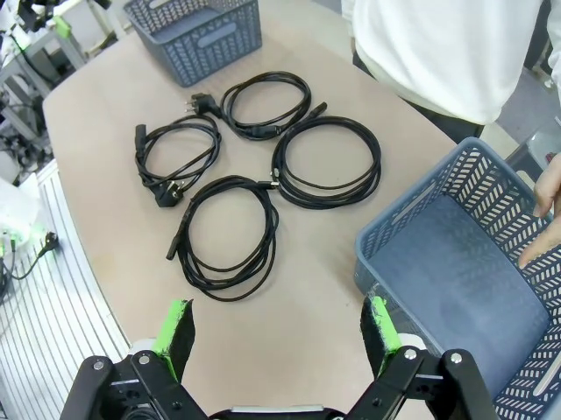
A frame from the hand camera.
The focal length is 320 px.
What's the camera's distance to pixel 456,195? 421 mm, roughly.
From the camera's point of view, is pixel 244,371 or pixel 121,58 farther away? I'd go with pixel 121,58.
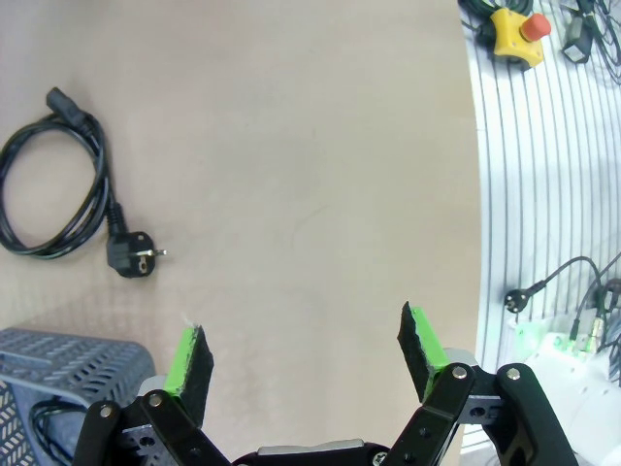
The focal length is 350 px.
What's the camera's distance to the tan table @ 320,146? 292 mm, roughly.
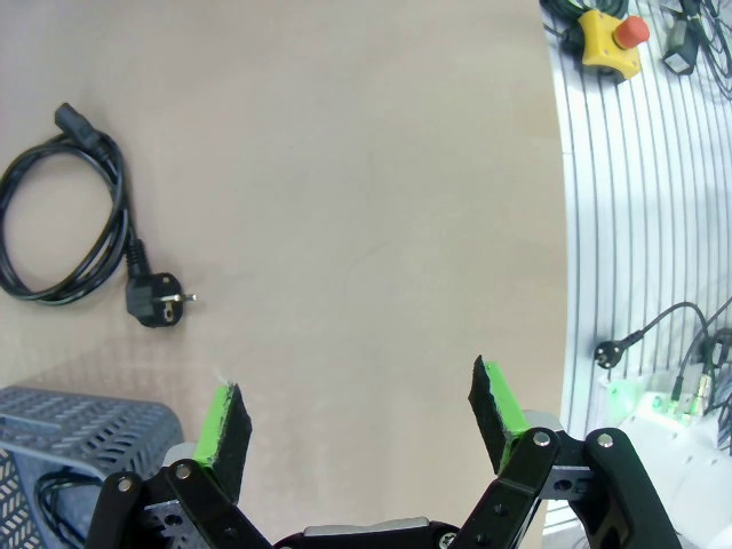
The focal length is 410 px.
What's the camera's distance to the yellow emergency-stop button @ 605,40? 397 mm, roughly.
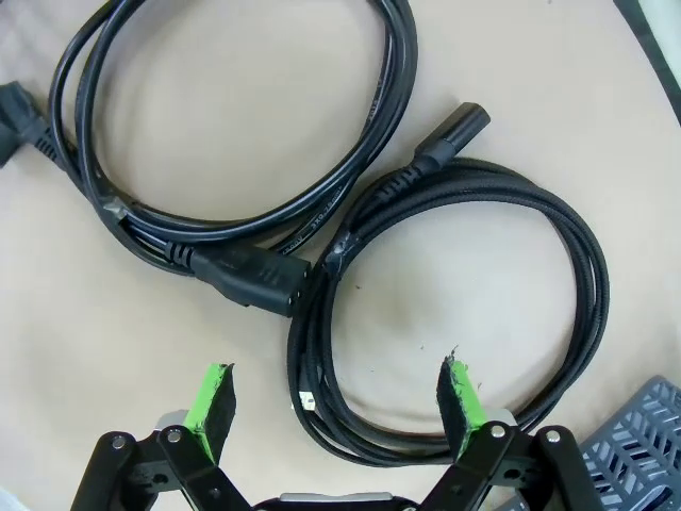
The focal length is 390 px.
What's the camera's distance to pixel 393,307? 180 mm, roughly.
